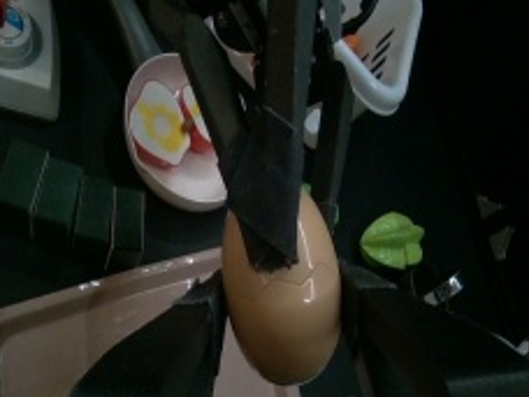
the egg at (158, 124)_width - 4.0 centimeters
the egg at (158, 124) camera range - 28.0 centimeters
